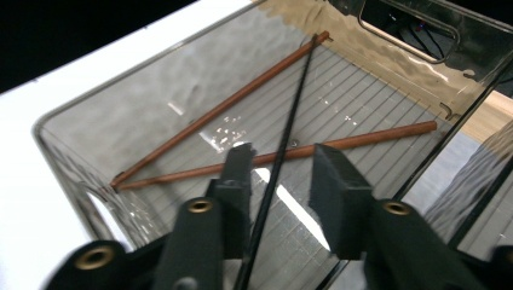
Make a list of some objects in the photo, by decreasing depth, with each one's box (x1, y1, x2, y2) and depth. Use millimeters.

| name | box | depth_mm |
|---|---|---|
| clear plastic bin | [34, 0, 513, 289] | 246 |
| brown wooden stick | [119, 121, 437, 190] | 209 |

